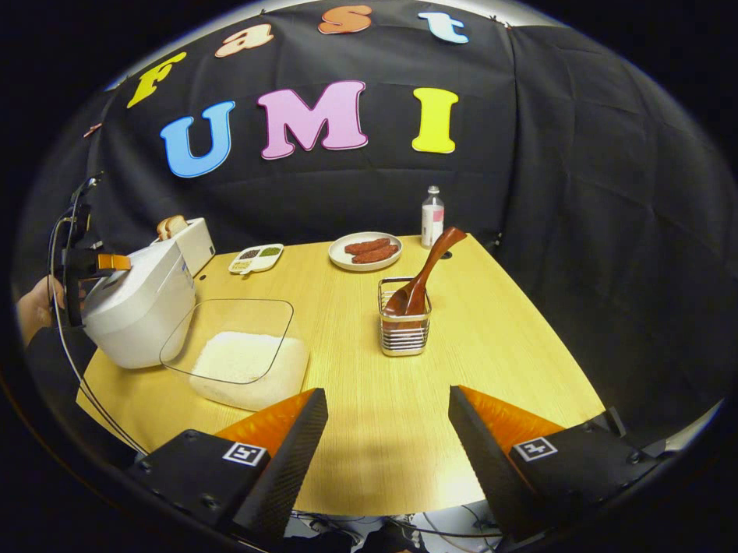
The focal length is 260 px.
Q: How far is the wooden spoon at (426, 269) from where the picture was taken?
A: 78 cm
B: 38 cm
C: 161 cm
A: B: 38 cm
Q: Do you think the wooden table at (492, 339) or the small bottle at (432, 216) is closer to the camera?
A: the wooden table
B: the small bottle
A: A: the wooden table
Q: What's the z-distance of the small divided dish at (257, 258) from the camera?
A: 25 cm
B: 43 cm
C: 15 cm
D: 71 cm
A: D: 71 cm
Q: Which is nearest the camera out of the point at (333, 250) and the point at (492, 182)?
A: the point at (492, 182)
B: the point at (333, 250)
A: B: the point at (333, 250)
